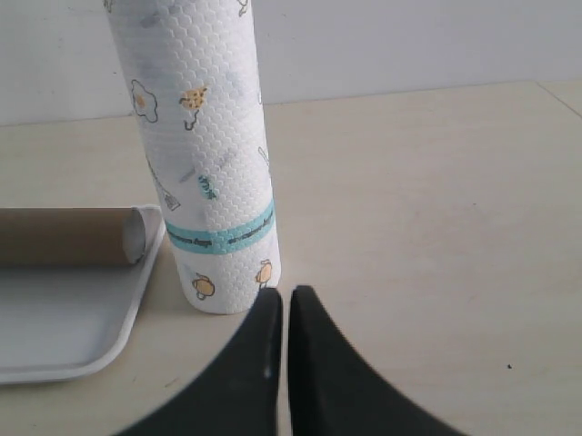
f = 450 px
Is the robot's tool lined up with the roll at (186, 52), allowing 33 mm of error? (yes/no) -> no
What is the distance that the fingertips are from the cardboard tube? -> About 326 mm.
In the direction the gripper is pointing, how far off is the roll at (186, 52)? -> Around 148 mm to go.
